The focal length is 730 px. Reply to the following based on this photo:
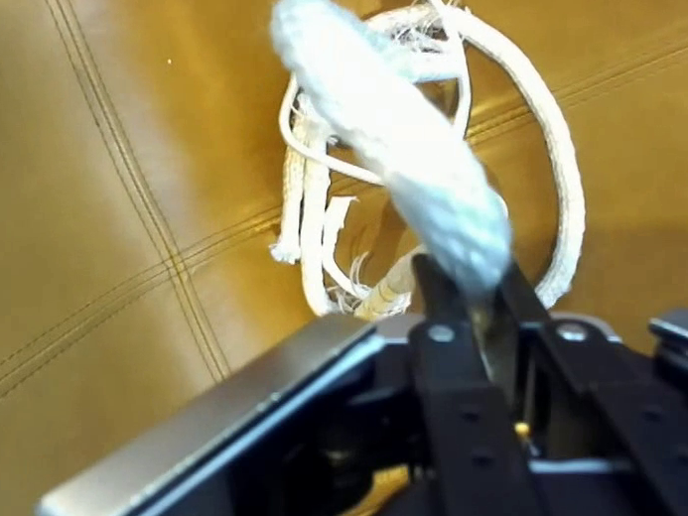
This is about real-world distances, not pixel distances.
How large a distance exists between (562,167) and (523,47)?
76mm

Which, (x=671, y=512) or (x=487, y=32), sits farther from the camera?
(x=487, y=32)

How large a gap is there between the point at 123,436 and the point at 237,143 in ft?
0.614

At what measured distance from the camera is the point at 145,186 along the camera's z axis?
1.468ft

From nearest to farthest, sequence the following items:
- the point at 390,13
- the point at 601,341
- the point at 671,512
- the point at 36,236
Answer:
the point at 671,512 < the point at 601,341 < the point at 36,236 < the point at 390,13

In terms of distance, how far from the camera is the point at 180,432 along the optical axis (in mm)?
103

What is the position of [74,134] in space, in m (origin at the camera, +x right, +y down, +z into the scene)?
(-0.152, -0.070, 0.410)

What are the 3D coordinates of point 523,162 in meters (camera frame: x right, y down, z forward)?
(0.111, -0.060, 0.449)

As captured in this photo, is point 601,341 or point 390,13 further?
point 390,13

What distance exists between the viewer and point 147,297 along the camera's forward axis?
1.450ft

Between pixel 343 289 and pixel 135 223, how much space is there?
5.37 inches

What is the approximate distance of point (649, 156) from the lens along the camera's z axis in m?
0.439

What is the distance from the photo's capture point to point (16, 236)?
363 mm

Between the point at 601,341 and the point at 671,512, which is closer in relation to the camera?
the point at 671,512

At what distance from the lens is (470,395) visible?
104mm

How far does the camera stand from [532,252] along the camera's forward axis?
0.461 meters

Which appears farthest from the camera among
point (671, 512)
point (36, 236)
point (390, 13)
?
point (390, 13)

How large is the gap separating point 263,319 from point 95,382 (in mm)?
120

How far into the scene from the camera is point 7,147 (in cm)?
36.6

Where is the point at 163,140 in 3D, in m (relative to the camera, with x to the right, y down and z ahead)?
(-0.112, -0.073, 0.449)

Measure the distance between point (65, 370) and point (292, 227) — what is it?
162 mm

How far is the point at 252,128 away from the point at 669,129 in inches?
10.00

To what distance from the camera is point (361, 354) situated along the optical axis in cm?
12.4
